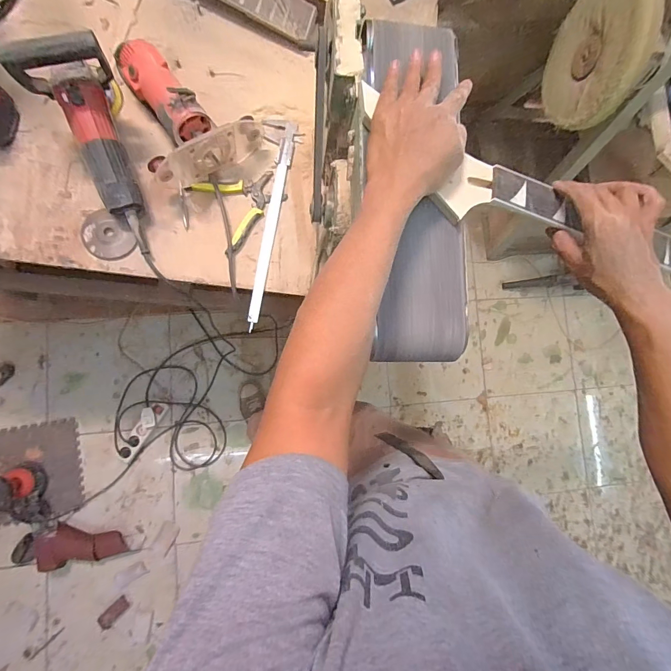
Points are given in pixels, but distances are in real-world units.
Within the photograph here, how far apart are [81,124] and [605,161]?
1.762 meters

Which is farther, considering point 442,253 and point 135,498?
point 135,498

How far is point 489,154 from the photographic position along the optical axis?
144.3 centimetres

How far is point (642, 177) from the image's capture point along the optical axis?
135.5 cm

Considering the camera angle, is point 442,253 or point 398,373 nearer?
point 442,253

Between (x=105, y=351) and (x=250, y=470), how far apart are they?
4.045 feet

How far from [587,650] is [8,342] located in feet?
5.134

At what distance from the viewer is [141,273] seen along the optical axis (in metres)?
0.602

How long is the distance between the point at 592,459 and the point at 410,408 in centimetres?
75.8

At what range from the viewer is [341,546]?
223 millimetres

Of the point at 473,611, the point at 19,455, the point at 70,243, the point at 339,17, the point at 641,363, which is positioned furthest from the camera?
the point at 19,455

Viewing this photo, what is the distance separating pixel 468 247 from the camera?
1440 mm

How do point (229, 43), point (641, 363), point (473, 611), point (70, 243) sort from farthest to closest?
1. point (229, 43)
2. point (70, 243)
3. point (641, 363)
4. point (473, 611)

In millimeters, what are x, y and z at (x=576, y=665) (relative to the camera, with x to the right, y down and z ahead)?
(124, 169, 181)

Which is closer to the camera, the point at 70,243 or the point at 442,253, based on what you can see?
the point at 442,253

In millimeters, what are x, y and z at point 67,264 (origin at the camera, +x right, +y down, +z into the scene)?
(-445, -118, 584)

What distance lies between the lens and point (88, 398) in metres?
1.197

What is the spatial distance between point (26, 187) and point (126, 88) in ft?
0.794

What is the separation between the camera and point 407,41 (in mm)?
416

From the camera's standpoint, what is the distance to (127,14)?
64.5 centimetres

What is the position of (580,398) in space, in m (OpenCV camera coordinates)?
(0.978, 0.251, 1.407)

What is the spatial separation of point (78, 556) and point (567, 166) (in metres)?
1.893

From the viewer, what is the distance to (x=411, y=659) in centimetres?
17.0
